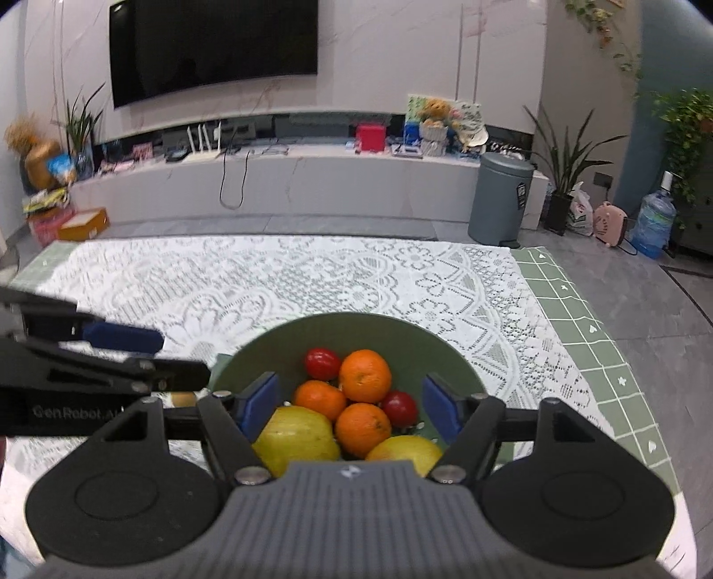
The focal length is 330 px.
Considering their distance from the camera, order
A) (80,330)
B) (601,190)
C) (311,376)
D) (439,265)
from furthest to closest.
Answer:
(601,190)
(439,265)
(311,376)
(80,330)

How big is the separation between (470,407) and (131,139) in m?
2.310

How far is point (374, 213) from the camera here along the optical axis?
1.586m

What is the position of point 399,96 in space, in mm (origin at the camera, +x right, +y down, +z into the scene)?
(244, -1025, 1449)

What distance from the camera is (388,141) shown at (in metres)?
1.606

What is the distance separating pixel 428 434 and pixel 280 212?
4.869ft

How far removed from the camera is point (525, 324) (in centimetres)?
38.8

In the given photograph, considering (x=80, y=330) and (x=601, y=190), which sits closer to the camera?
(x=80, y=330)

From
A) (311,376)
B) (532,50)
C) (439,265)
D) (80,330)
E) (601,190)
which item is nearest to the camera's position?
(80,330)

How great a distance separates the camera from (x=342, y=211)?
1584 mm

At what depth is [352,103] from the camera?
4.845 ft

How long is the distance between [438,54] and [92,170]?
213.7cm

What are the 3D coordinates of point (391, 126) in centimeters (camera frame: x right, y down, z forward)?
(21.1, -91.3, 158.5)

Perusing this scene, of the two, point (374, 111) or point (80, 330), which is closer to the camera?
point (80, 330)

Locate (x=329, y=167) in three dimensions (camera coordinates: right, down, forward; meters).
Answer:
(-0.101, -0.611, 1.453)

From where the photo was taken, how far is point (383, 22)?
1.199 meters

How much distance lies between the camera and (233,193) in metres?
1.519

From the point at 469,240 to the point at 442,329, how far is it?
120.1 centimetres

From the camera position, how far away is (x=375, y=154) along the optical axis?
1459mm

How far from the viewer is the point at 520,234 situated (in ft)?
5.075

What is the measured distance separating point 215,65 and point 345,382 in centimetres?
171.0

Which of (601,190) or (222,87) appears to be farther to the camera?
(601,190)

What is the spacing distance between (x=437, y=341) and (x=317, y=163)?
1371 millimetres
